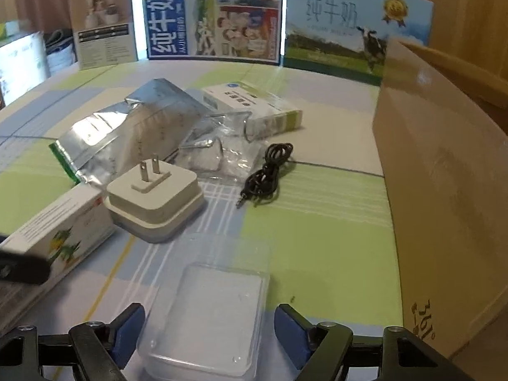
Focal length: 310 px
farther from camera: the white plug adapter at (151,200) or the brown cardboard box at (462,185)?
The white plug adapter.
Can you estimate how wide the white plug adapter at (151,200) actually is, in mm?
65 mm.
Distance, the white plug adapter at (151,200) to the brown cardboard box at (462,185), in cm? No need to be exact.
19 cm.
